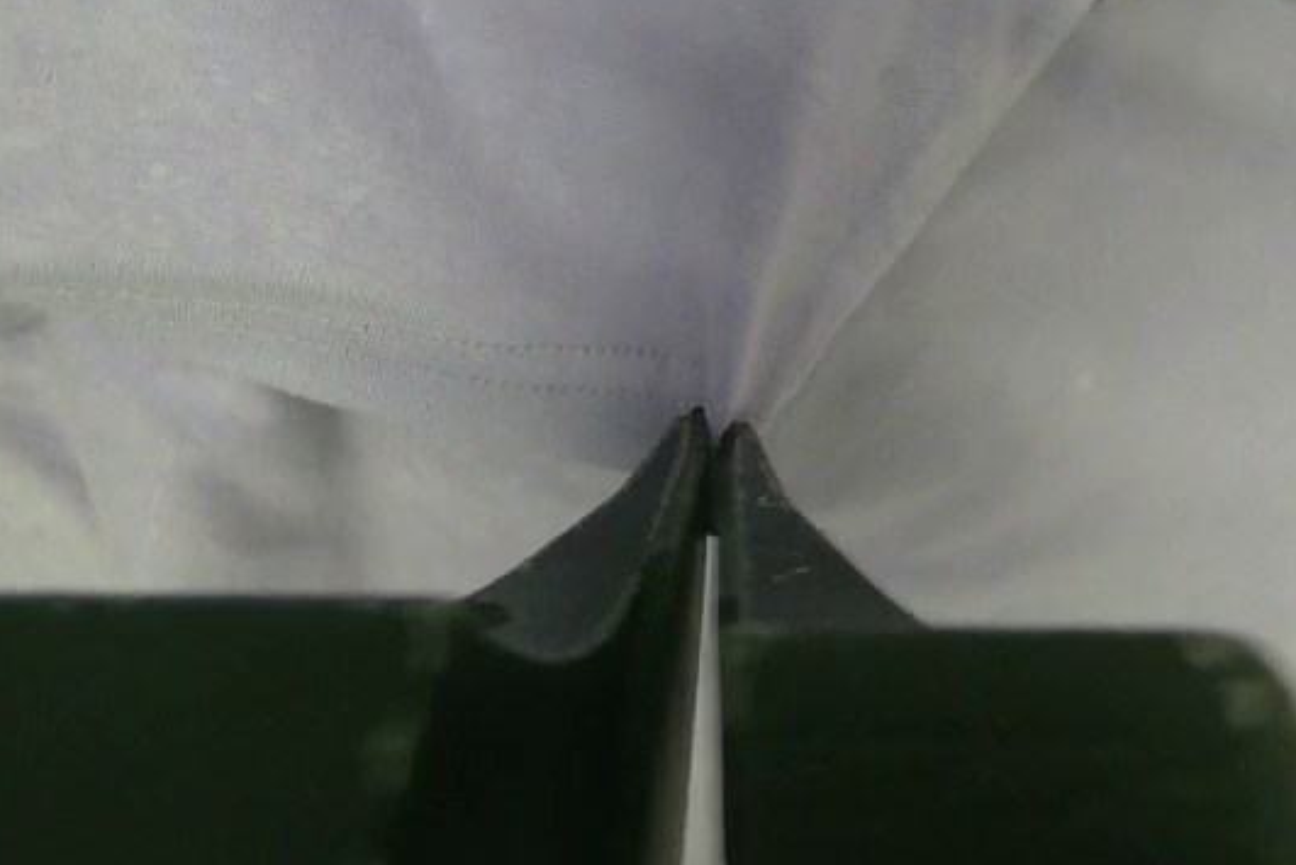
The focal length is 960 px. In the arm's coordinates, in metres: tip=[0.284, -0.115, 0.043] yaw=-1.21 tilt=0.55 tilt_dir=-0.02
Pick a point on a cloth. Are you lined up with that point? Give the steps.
Cloth: pixel (1019, 115)
Going straight down, the gripper lands at: (698, 393)
Error right in the picture ~ 0.062 m
Error up in the picture ~ 0.044 m
Picture right, in the arm's axes = (cos(yaw), sin(yaw)) = (cos(-1.21), sin(-1.21)) = (0.353, -0.936)
Picture up, in the arm's axes = (-sin(yaw), cos(yaw)) = (0.936, 0.353)
Move = error right * picture right + error up * picture up = 0.062 * (0.353, -0.936) + 0.044 * (0.936, 0.353) = (0.063, -0.043) m
New position = tip + move = (0.284, -0.115) + (0.063, -0.043) = (0.347, -0.158) m
Distance to move = sqrt(0.063**2 + (-0.043)**2) = 0.076 m
Lined up (within 0.02 m)? 0.076 >= 0.02, so no
